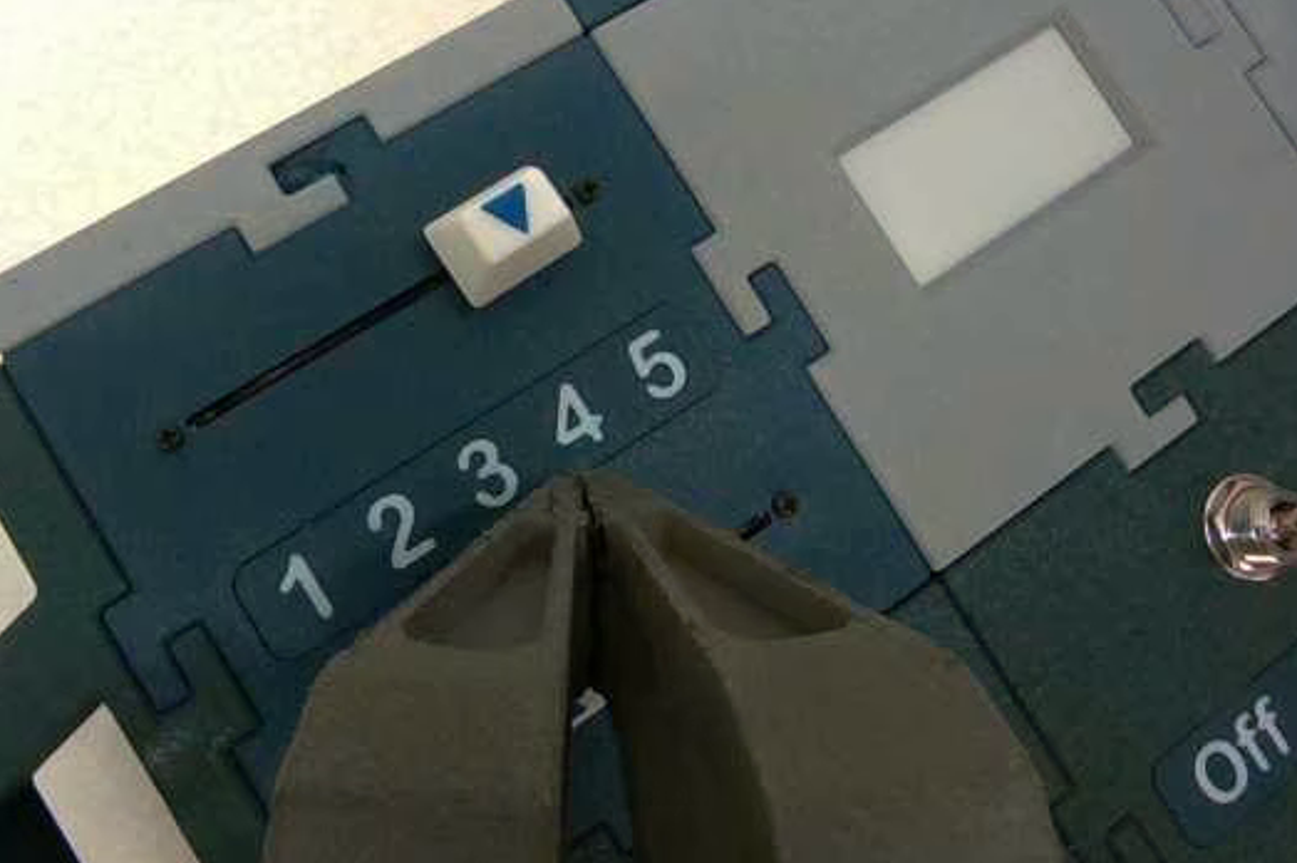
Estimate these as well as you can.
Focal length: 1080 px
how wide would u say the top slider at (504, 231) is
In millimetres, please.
19
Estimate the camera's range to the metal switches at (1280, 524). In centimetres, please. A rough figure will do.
16
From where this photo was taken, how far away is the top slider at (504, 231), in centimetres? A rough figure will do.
14
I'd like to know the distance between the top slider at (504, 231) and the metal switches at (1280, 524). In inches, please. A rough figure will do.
5
